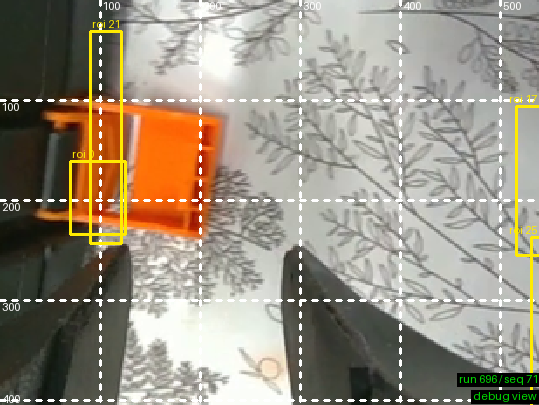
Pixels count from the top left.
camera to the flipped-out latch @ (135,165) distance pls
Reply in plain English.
By my estimate, the flipped-out latch @ (135,165) is 19.5 centimeters from the camera.
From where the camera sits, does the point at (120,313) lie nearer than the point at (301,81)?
yes
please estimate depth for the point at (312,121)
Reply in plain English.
The depth at the point at (312,121) is 18.7 centimeters.
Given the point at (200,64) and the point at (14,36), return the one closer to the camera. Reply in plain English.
Checking the point at (200,64) against the point at (14,36), the one with less depth is the point at (14,36).
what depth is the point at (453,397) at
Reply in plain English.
Along the camera's viewing axis, the point at (453,397) is 6.9 centimeters out.
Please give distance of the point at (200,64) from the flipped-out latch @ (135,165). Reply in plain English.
The direct distance between the point at (200,64) and the flipped-out latch @ (135,165) works out to 3.6 centimeters.
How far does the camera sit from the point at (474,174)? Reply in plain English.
The z-distance from the camera to the point at (474,174) is 17.8 centimeters.
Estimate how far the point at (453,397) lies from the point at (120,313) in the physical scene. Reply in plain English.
The point at (120,313) and the point at (453,397) sit about 7.9 centimeters from each other.
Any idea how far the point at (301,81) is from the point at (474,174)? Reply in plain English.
Straight-line distance, the point at (301,81) to the point at (474,174): 5.3 centimeters.
